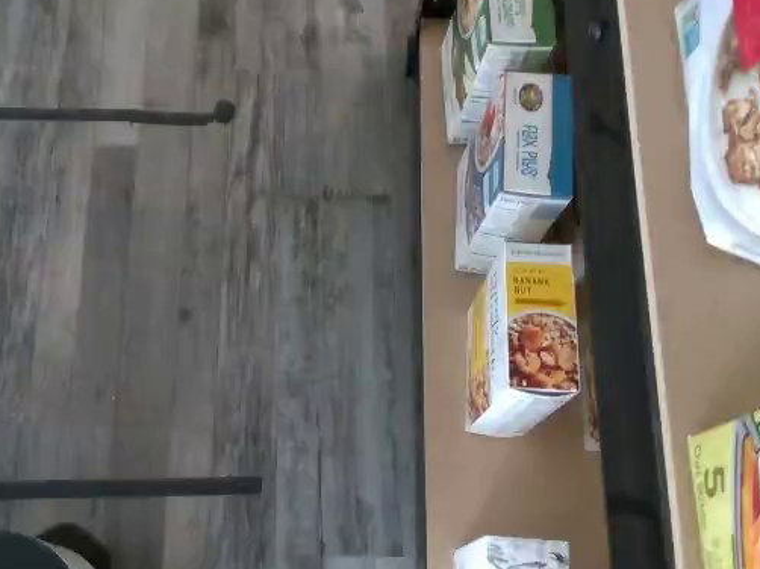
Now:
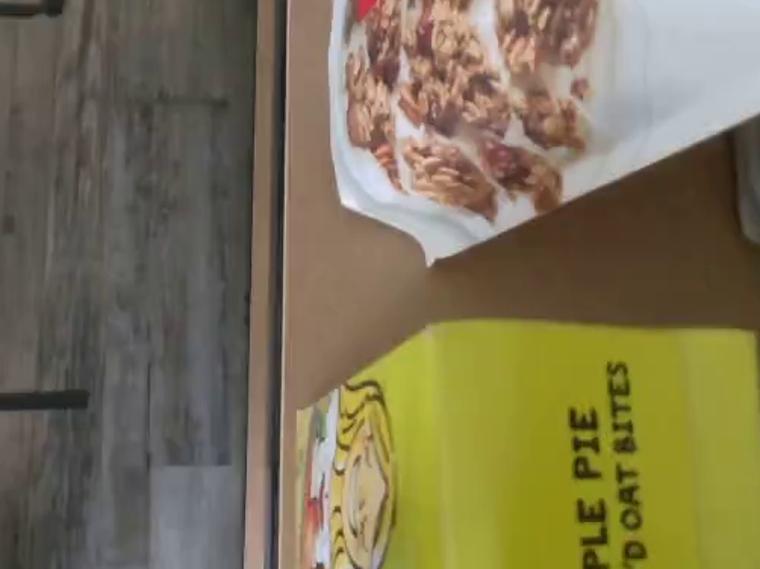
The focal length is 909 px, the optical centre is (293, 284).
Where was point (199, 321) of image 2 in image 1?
[367, 409]
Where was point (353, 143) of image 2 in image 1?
[734, 182]
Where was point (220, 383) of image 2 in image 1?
[390, 471]
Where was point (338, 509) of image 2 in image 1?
out of view
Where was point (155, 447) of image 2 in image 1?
[327, 535]
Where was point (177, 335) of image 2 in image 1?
[347, 422]
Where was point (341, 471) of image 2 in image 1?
out of view
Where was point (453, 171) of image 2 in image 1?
out of view
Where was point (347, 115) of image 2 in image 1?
[726, 157]
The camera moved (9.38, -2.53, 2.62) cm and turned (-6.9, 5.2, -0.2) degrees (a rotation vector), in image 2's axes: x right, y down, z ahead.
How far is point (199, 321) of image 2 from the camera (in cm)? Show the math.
In image 1: (367, 409)
Lens distortion: small
Corrected for the turn = (367, 409) rotated by (6.9, -5.2, 0.2) degrees = (284, 299)
Shift in x = 284 - 199 = 85 px
Pixels from centre = 284 - 293 = -9 px
Depth = (focal length * move right - pixels from centre * move ahead) / shift = (909 * 9.38 - (-9) * 2.62) / 85 = (8526.42 - (-23.58)) / 85 = 8550 / 85 = 100.6 cm
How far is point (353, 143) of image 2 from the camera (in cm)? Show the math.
In image 1: (734, 182)
Lens distortion: small
Corrected for the turn = (734, 182) rotated by (6.9, -5.2, 0.2) degrees = (644, 77)
Shift in x = 644 - 353 = 291 px
Pixels from centre = 644 - 293 = 351 px
Depth = (focal length * move right - pixels from centre * move ahead) / shift = (909 * 9.38 - 351 * 2.62) / 291 = (8526.42 - 919.62) / 291 = 7606.8 / 291 = 26.1 cm
